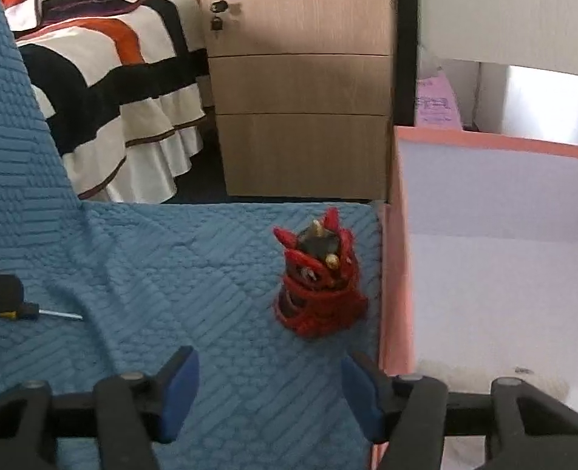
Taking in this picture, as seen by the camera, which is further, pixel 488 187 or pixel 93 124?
pixel 93 124

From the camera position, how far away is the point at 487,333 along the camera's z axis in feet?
1.123

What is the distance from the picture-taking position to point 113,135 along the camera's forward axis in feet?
2.266

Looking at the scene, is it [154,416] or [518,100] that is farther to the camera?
[518,100]

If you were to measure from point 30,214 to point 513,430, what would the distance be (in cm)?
50.3

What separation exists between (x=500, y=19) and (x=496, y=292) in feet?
0.826

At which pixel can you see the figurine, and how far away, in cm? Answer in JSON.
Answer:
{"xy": [316, 283], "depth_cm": 31.7}

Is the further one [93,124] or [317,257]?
[93,124]

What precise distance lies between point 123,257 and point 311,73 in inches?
26.13

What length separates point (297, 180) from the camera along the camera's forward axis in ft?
3.716

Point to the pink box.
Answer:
(390, 262)

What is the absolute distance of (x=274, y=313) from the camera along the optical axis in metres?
0.374

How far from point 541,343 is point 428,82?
1.087 m

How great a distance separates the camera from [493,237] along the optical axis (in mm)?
440

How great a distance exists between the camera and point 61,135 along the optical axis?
1.811ft

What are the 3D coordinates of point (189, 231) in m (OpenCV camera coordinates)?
(-0.107, -0.004, 0.477)

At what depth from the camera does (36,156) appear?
449 mm

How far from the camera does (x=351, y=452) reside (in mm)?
266

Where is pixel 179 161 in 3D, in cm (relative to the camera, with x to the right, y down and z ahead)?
(-24.4, -16.6, 97.7)

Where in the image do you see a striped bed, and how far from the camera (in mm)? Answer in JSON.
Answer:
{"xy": [104, 55], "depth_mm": 670}
